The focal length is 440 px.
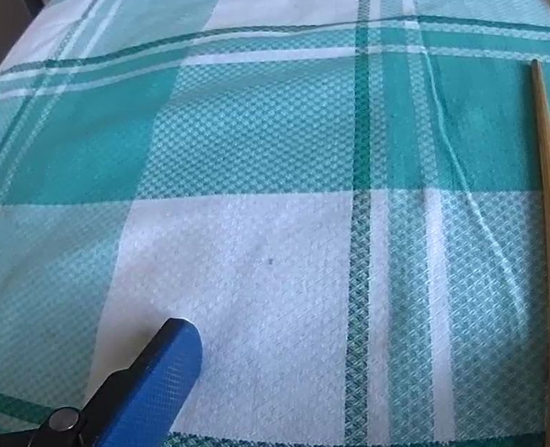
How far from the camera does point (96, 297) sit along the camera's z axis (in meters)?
0.14

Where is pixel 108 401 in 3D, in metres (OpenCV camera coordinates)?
(-0.037, 0.037, 0.083)

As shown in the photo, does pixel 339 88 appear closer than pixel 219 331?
No

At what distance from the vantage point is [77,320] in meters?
0.13

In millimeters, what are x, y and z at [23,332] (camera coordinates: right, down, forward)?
(-92, 38, 134)

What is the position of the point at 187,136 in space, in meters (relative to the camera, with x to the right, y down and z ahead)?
(-0.035, -0.032, 0.164)

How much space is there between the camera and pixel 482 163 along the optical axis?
0.13 meters

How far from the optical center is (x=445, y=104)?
0.15m

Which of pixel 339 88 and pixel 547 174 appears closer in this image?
pixel 547 174

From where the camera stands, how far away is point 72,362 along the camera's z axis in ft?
0.41

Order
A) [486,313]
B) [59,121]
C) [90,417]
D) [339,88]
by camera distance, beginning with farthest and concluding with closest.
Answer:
[59,121] → [339,88] → [486,313] → [90,417]

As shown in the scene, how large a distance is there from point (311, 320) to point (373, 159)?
58mm

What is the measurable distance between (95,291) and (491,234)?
0.416 feet

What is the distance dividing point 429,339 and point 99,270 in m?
0.11

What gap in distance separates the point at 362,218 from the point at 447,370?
0.169 feet

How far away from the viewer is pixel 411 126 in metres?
0.14

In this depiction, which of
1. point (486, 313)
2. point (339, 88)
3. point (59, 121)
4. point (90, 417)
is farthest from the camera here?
point (59, 121)

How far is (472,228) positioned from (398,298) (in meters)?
0.03

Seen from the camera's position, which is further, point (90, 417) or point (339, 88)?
point (339, 88)

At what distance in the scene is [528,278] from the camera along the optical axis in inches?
4.26

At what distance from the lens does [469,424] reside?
92 mm

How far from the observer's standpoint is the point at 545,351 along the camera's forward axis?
0.317ft

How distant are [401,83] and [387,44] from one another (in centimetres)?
2.7
